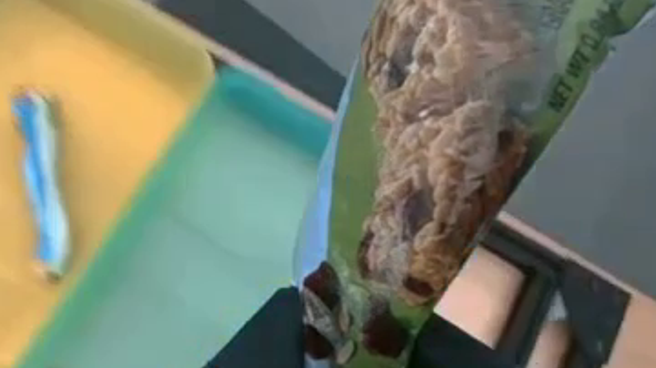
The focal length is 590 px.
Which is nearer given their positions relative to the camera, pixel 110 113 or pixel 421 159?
pixel 421 159

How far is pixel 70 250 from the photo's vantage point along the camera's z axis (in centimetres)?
39.3

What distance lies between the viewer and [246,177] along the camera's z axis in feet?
1.459

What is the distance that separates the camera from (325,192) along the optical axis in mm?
88

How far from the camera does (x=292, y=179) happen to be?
17.80 inches

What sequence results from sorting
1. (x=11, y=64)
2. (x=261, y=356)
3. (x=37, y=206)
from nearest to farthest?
(x=261, y=356) < (x=37, y=206) < (x=11, y=64)

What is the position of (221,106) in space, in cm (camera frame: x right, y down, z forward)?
(-8.0, -5.7, 43.2)

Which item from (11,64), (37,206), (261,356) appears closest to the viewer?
(261,356)

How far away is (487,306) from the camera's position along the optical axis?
47.0cm

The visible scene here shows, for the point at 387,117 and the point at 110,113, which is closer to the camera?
the point at 387,117

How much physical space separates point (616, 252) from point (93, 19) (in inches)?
58.82

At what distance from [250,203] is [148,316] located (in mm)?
112

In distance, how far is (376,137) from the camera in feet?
0.265

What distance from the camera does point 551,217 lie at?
1.539 m

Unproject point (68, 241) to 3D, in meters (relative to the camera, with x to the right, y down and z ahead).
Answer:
(-0.179, 0.039, 0.385)

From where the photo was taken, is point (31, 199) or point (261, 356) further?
point (31, 199)

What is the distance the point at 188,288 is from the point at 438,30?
36.5 centimetres

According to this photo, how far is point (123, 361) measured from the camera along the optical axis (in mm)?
386

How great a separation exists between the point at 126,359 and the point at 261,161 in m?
0.176

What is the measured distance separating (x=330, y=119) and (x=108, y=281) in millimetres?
193

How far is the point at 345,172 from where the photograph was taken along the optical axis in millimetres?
83

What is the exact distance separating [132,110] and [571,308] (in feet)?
1.248

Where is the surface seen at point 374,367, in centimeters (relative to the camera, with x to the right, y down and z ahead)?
(0.6, 2.5, 8.0)
